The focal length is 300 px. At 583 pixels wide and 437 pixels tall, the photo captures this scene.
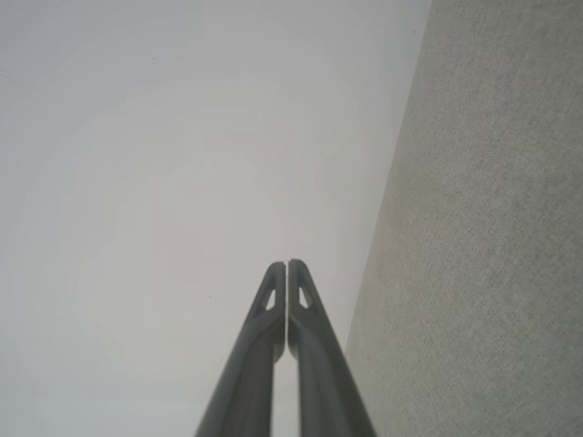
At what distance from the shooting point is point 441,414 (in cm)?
23.9

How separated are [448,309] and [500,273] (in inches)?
2.52

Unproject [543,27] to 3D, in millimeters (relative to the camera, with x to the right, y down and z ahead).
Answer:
(134, -101, 154)

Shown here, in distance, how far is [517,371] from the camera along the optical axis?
0.167 meters

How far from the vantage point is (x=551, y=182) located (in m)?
0.149

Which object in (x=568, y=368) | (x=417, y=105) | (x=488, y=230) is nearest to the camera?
(x=568, y=368)

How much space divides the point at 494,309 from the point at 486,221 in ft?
0.180

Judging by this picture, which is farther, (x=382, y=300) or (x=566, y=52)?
(x=382, y=300)

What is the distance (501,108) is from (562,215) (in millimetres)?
78

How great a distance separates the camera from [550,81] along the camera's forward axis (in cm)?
15.0

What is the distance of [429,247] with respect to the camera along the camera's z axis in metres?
0.267

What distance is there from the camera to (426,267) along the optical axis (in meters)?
0.269

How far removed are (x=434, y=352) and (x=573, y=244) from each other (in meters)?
0.150

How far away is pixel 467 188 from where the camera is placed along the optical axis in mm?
214

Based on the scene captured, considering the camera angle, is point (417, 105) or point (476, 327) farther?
point (417, 105)

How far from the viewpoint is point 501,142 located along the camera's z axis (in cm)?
18.3

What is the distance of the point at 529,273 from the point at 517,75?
11.3cm

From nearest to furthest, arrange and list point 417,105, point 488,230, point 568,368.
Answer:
point 568,368 < point 488,230 < point 417,105

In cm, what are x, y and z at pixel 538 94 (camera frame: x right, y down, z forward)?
(13.1, -6.5, 15.6)

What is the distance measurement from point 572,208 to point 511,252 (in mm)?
43

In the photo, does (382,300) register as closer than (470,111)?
No

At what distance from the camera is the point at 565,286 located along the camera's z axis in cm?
14.1

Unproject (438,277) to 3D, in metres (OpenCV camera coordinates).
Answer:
(0.121, 0.049, 0.248)
